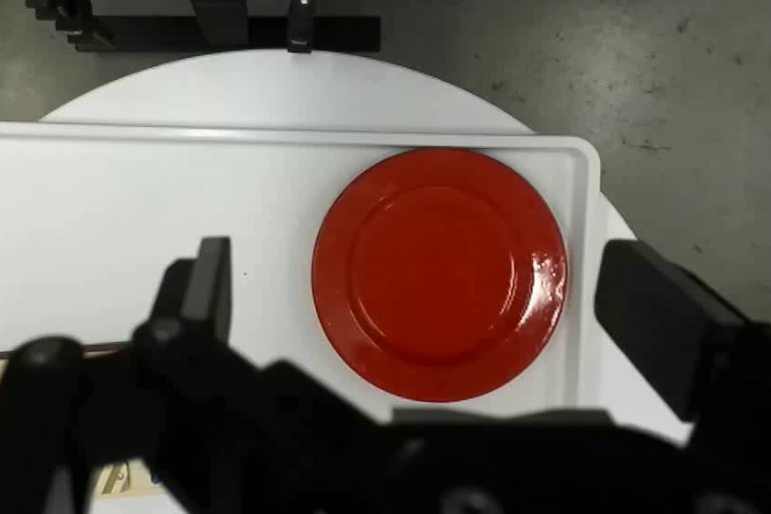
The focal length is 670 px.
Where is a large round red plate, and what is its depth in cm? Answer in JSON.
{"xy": [441, 248], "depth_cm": 69.8}
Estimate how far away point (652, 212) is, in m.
1.517
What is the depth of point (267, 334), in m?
0.702
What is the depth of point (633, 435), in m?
0.096
